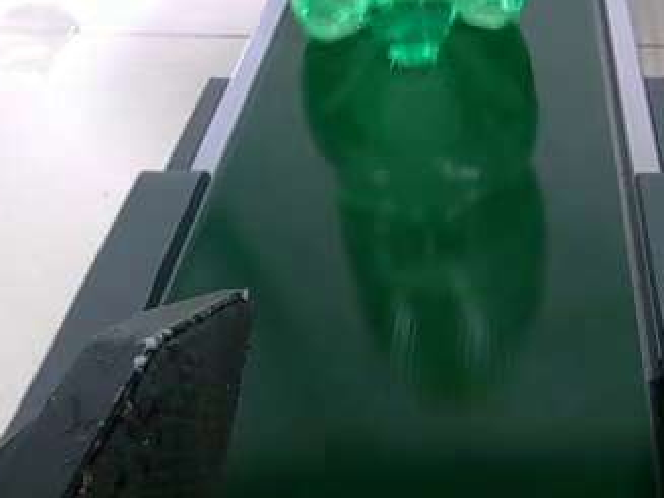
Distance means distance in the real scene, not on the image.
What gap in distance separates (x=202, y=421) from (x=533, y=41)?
161 mm

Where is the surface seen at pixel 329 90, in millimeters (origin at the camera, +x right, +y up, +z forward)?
(0, 41, 211)

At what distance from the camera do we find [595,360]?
5.22 inches

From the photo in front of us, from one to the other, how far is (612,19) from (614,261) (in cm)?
10.2

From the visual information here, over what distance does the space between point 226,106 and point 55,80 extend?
0.175 meters

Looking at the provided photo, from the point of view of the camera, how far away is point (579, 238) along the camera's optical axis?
153 millimetres

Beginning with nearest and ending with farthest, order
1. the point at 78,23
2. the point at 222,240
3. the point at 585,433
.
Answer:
the point at 585,433
the point at 222,240
the point at 78,23

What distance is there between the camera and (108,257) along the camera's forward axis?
0.587 ft

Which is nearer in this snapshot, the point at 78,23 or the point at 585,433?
the point at 585,433

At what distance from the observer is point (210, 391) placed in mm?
89

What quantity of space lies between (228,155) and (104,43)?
211 millimetres

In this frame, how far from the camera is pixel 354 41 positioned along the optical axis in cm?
22.5

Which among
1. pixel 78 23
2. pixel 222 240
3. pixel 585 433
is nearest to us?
pixel 585 433

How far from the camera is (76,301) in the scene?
16.9cm

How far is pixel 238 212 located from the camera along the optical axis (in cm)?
18.0

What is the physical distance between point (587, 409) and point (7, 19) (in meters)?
0.374

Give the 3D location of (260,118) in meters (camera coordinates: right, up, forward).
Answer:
(-0.017, 0.033, 0.207)

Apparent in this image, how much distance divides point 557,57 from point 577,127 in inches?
1.25

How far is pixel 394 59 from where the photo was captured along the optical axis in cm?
21.5

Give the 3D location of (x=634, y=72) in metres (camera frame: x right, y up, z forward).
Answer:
(0.077, 0.046, 0.197)

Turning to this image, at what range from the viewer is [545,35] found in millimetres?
214
